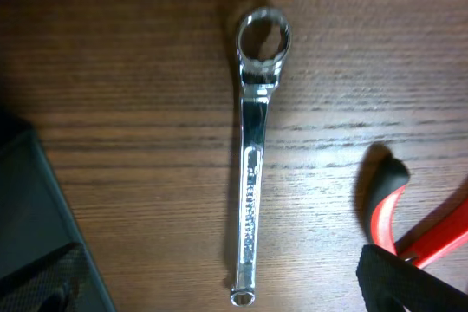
### Measured only along the gripper's pointing direction, how far away from the fingertips is the silver wrench at (260,73)? In centimeters, please.
about 2.7cm

### I need to point straight at the silver wrench at (260,73). How much left/right, how much up/down? In centimeters, please.
right: 1.3cm and up: 5.7cm

